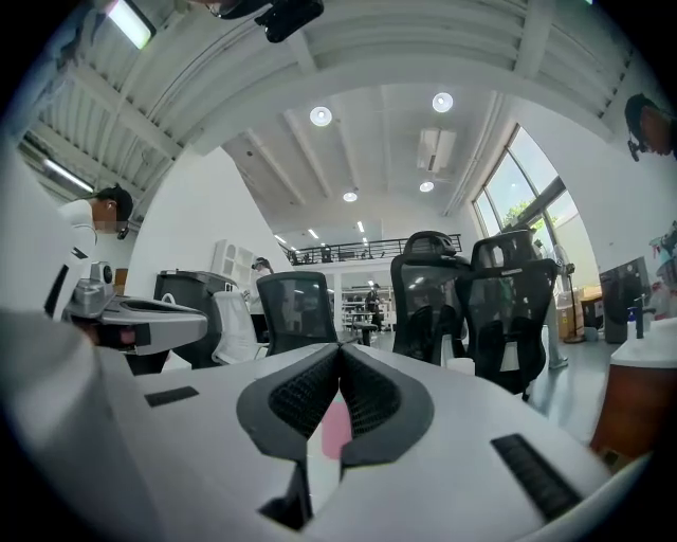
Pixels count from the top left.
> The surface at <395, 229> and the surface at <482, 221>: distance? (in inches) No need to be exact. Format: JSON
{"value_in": 106}
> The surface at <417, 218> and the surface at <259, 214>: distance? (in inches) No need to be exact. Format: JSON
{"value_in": 187}
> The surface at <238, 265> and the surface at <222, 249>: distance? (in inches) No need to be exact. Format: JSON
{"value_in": 16}
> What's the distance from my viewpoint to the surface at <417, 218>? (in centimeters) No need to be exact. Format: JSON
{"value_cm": 493}
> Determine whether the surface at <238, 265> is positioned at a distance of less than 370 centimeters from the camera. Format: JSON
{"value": true}
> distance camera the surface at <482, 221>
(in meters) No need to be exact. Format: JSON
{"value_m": 3.50}
